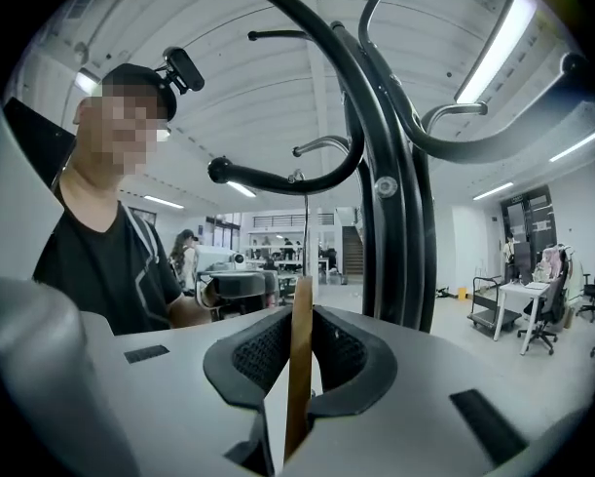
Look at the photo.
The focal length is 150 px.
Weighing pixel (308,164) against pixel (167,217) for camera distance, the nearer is pixel (308,164).
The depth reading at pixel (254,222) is 5.4 meters.
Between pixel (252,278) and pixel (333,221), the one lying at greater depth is pixel (333,221).
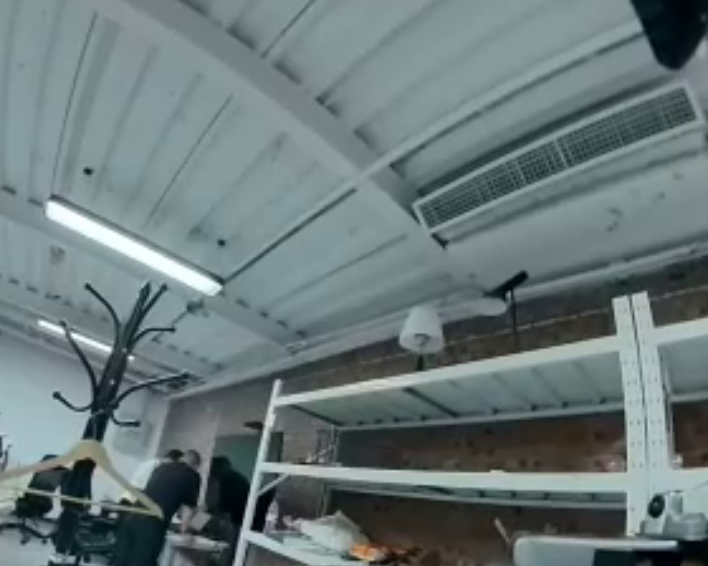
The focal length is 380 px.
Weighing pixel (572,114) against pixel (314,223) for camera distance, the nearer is pixel (572,114).
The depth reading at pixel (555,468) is 1.6 meters.
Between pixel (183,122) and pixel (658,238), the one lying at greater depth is pixel (183,122).
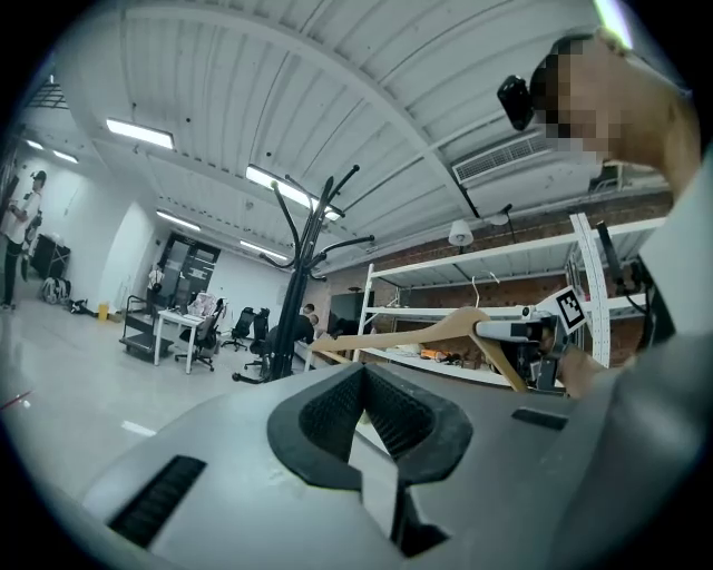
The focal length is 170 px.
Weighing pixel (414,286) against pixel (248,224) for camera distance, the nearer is pixel (414,286).
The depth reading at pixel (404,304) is 2.3 meters.
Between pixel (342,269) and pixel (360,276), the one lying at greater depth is pixel (342,269).
